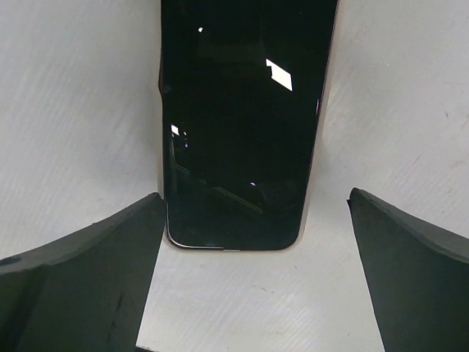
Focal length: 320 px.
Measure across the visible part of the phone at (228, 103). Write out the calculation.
Physical size ≈ 7.3 cm
Edges: (161, 103), (321, 104)
Apparent size = √((321 - 161)² + (104 - 103)²) = 160 px
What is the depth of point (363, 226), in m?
0.130
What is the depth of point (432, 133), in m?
0.173
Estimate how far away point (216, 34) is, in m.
0.131
